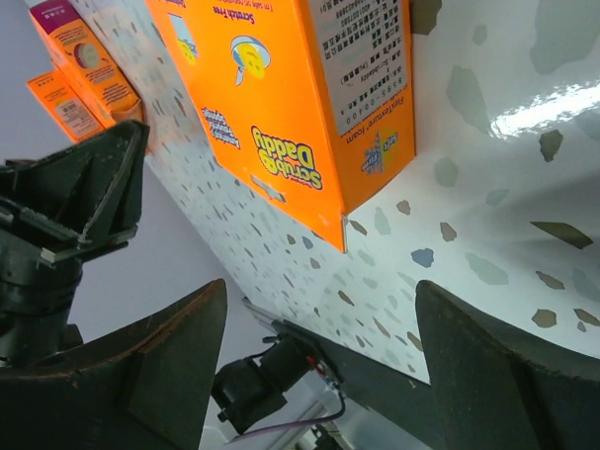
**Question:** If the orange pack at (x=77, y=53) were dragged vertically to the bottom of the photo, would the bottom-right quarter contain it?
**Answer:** No

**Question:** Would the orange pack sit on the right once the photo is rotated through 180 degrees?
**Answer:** Yes

